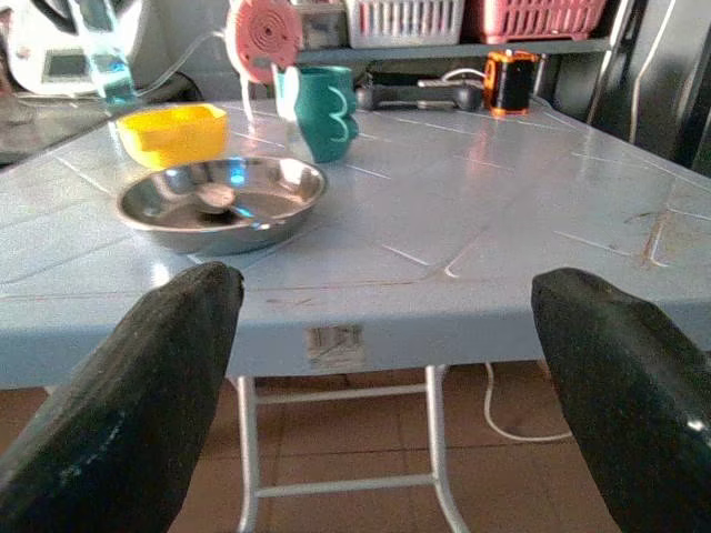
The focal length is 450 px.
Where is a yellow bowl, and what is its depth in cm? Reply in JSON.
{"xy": [167, 138], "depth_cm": 42.3}
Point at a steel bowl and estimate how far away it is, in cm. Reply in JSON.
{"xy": [282, 188], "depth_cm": 39.0}
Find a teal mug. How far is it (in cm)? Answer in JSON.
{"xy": [317, 102], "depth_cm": 45.0}
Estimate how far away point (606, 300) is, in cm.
7.8
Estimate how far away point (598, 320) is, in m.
0.075
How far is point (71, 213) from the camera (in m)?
0.389
